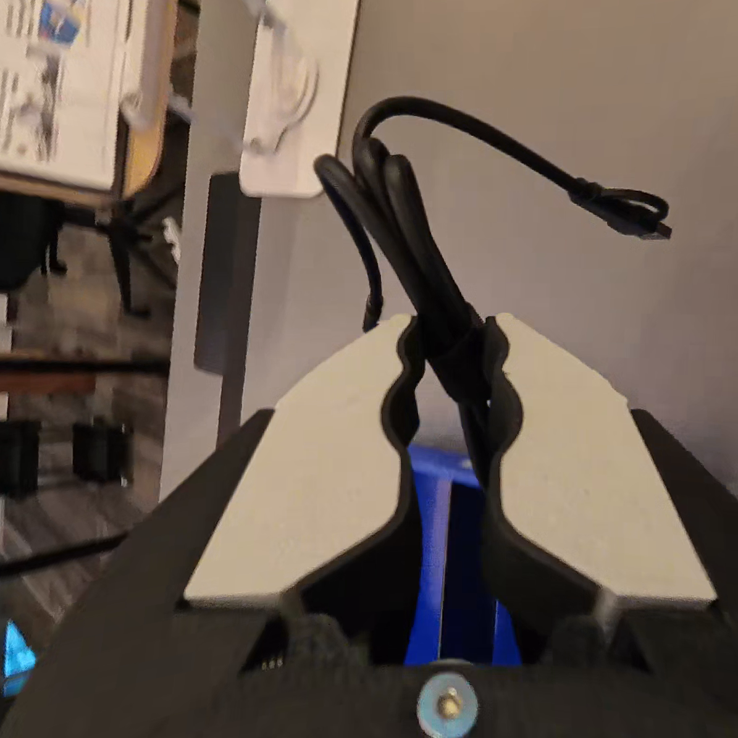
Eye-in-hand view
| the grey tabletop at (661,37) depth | 12 inches |
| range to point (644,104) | 12 inches |
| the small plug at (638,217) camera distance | 7 inches |
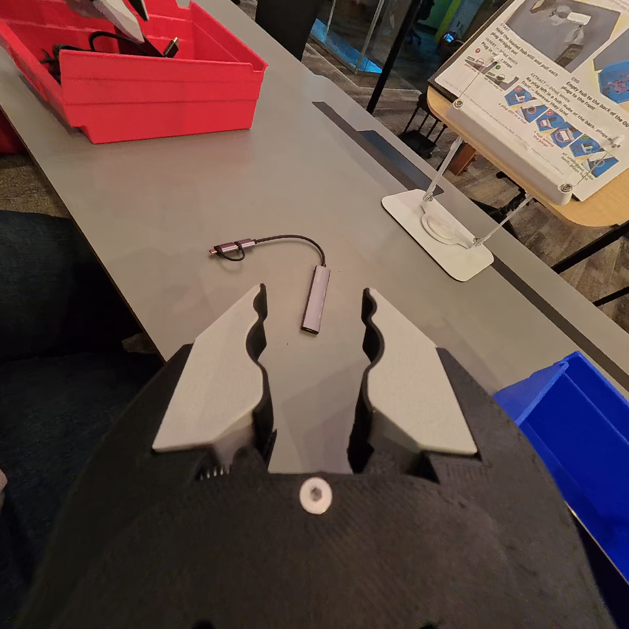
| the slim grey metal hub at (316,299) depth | 13 inches |
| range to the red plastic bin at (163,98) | 14 inches |
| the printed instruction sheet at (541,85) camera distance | 15 inches |
